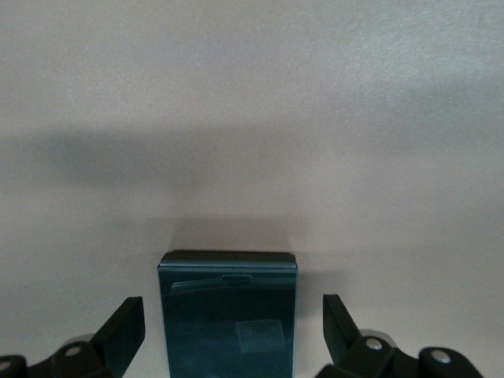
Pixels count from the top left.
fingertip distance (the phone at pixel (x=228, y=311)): 0.6 centimeters
